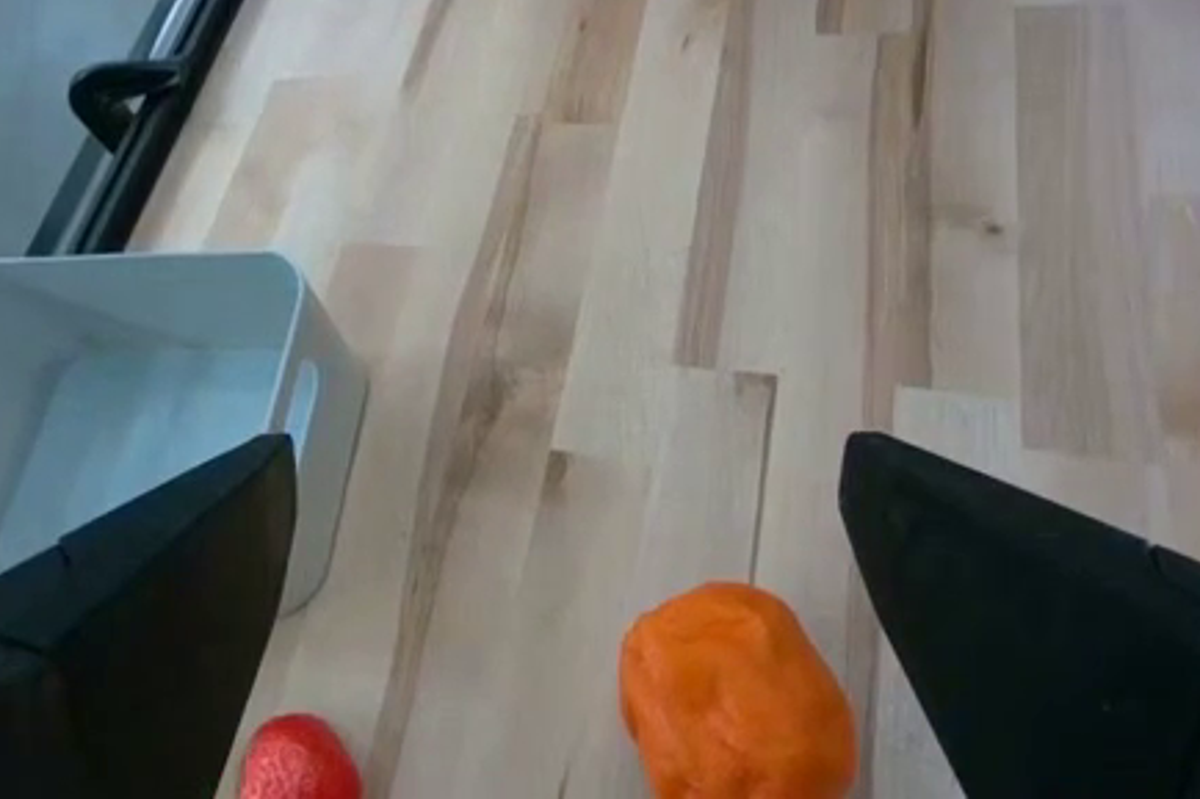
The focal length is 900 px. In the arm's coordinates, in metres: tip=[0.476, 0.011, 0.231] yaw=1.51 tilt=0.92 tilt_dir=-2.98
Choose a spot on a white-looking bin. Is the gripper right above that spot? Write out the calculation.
White-looking bin: at (100, 369)
Going straight down, the gripper lands at: (708, 684)
Gap right in the picture ≈ -0.294 m
Gap up in the picture ≈ 0.173 m
Picture right, in the arm's axes = (cos(yaw), sin(yaw)) = (cos(1.51), sin(1.51)) = (0.061, 0.998)
Picture up, in the arm's axes = (-sin(yaw), cos(yaw)) = (-0.998, 0.061)
Move = gap right × picture right + gap up × picture up = -0.294 × (0.061, 0.998) + 0.173 × (-0.998, 0.061) = (-0.191, -0.283) m
Target = tip + move = (0.476, 0.011) + (-0.191, -0.283) = (0.285, -0.272) m
Distance to move = √((-0.191)² + (-0.283)²) = 0.341 m
Lined up (within 0.02 m)? 0.341 ≥ 0.02, so no
